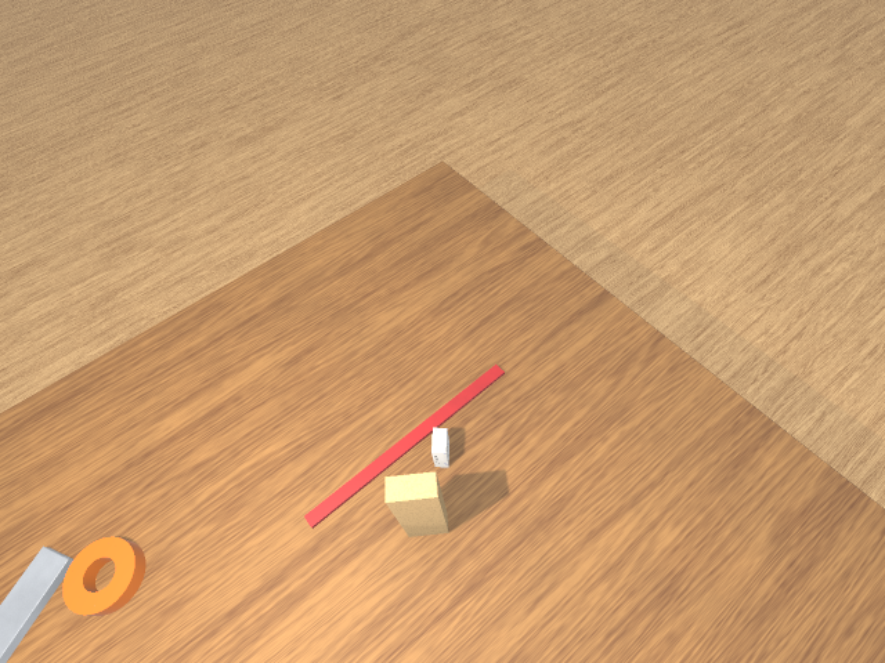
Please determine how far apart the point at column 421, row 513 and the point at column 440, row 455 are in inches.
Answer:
About 3.7 inches.
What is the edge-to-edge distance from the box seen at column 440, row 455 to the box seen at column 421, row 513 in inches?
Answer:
About 1.9 inches.
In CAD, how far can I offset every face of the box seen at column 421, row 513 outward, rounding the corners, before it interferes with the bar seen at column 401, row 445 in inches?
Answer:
About 2.2 inches.
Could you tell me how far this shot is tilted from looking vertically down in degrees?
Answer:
About 33°.
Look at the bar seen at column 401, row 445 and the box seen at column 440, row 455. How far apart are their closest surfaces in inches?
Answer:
About 0.5 inches.
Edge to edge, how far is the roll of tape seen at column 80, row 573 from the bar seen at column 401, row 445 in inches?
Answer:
About 6.7 inches.
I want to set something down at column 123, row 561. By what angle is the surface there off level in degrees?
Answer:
About 0°.
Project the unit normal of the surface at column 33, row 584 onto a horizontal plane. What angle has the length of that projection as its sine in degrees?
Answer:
About 0°.
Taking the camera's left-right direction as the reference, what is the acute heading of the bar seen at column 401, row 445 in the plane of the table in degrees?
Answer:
About 39°.
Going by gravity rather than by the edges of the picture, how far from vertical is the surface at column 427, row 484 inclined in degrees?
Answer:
About 90°.
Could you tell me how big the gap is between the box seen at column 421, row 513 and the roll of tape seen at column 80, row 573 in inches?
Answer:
About 10.9 inches.
